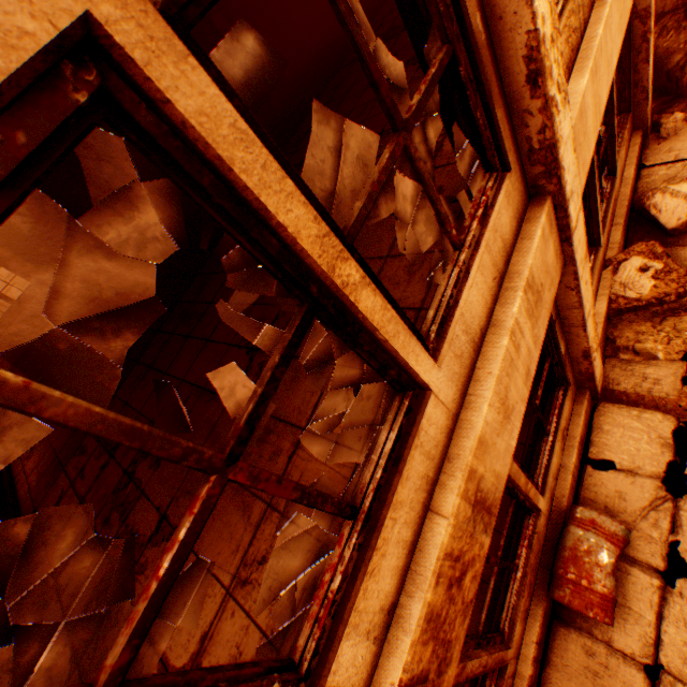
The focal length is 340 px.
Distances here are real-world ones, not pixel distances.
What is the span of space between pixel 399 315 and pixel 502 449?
1227mm

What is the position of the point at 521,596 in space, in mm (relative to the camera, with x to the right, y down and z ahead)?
(1731, 2464, 3348)

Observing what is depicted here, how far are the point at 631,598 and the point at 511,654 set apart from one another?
4.57 feet

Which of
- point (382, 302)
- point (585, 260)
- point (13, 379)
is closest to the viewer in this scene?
point (13, 379)

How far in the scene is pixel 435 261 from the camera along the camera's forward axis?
272cm

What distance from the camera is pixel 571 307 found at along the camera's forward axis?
320 cm

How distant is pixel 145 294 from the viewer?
22.8ft

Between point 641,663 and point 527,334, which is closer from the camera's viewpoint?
point 527,334

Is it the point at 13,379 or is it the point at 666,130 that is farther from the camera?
the point at 666,130

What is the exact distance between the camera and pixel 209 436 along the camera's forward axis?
3197 millimetres

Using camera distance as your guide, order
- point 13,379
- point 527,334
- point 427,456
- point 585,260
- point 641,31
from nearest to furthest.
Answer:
1. point 13,379
2. point 427,456
3. point 527,334
4. point 585,260
5. point 641,31

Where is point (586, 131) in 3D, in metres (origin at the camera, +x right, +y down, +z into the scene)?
(2.07, -1.80, 2.92)

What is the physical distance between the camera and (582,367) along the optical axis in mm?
3998

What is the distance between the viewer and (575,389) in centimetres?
440

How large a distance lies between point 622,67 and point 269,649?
8.10 metres

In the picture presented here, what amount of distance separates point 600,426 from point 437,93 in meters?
4.38

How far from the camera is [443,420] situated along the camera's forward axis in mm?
1755

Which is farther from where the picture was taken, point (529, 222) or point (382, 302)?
point (529, 222)

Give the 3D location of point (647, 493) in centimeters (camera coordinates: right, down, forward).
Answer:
(338, 166, 381)

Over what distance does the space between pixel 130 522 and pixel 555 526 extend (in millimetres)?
4412

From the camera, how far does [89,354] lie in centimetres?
695

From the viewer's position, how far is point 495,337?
2008 millimetres

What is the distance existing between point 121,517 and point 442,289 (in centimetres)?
364
